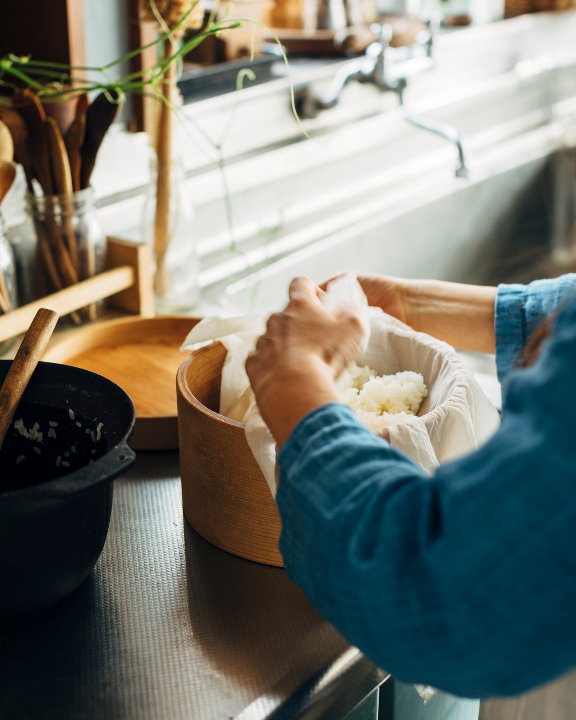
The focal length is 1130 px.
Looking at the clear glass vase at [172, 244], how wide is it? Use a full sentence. Edge to edge, the clear glass vase at [172, 244] spans 59 millimeters.
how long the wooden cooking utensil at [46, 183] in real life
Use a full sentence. The true length of the wooden cooking utensil at [46, 183], not its pixel size, is 248 millimeters.
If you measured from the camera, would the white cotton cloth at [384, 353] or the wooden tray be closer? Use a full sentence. Looking at the white cotton cloth at [384, 353] and the wooden tray, what sits nearer the lens is the white cotton cloth.
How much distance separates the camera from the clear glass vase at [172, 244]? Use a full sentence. The camera sees the clear glass vase at [172, 244] at a depth of 1314 millimeters.
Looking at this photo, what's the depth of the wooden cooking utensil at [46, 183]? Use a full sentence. The distance from the camera to the wooden cooking utensil at [46, 183] is 1185 millimeters.
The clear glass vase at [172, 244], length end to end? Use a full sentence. The length of the clear glass vase at [172, 244] is about 182 millimeters.
